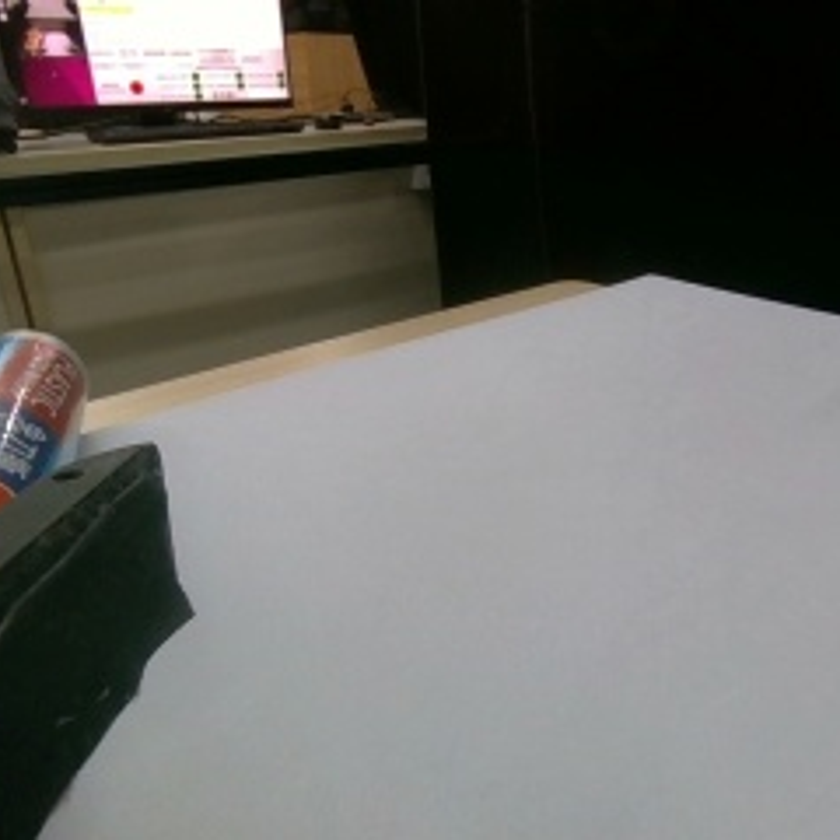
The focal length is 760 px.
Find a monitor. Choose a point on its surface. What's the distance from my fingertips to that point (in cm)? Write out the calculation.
Where the fingertips would meet: at (530, 471), depth ~ 11.4 cm
Monitor: at (113, 61), depth ~ 174.7 cm
Ahead = object depth - fingertip depth = 174.7 - 11.4 = 163.3 cm
Right of the fingertips ~ -82.5 cm
Down from the fingertips ~ -84.0 cm
Total distance = sqrt(ahead**2 + right**2 + down**2) = sqrt(163.3**2 + (-82.5)**2 + (-84.0)**2) = 201.3 cm
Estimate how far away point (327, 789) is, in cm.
21.2
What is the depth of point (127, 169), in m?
1.33
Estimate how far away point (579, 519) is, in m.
0.34
